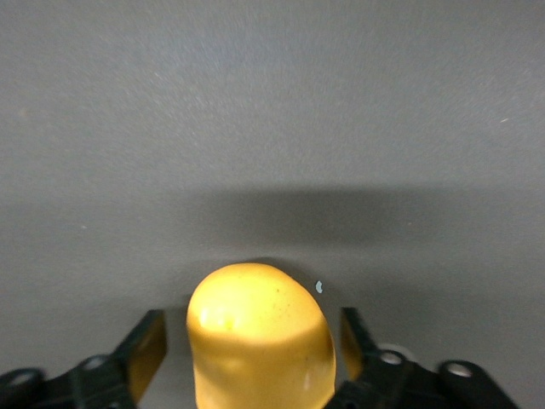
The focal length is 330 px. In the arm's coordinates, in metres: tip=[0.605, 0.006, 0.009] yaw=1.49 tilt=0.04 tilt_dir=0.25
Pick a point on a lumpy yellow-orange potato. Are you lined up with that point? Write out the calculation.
Lumpy yellow-orange potato: pixel (260, 336)
Going straight down, the gripper lands at: (254, 333)
Error right in the picture ≈ 0.004 m
Error up in the picture ≈ 0.016 m
Picture right, in the arm's axes = (cos(yaw), sin(yaw)) = (cos(1.49), sin(1.49)) = (0.081, 0.997)
Picture up, in the arm's axes = (-sin(yaw), cos(yaw)) = (-0.997, 0.081)
Move = error right × picture right + error up × picture up = 0.004 × (0.081, 0.997) + 0.016 × (-0.997, 0.081) = (-0.016, 0.005) m
New position = tip + move = (0.605, 0.006) + (-0.016, 0.005) = (0.589, 0.011) m
Distance to move = √((-0.016)² + 0.005²) = 0.017 m
Lined up (within 0.02 m)? 0.017 < 0.02, so yes
